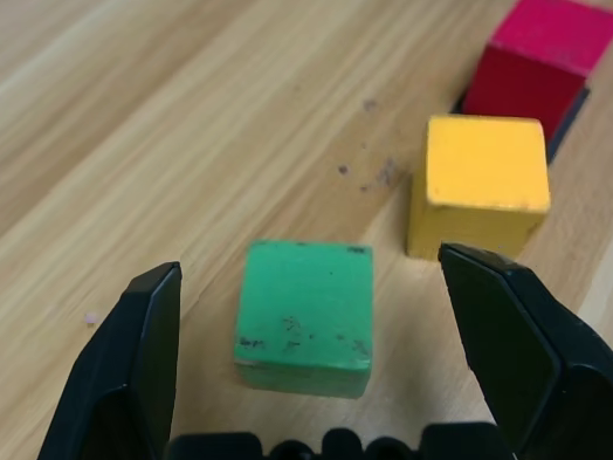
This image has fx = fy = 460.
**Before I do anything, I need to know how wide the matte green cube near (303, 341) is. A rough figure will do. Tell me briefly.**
Looks like 0.04 m.

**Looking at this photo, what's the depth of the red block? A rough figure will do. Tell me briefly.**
Depth: 0.16 m.

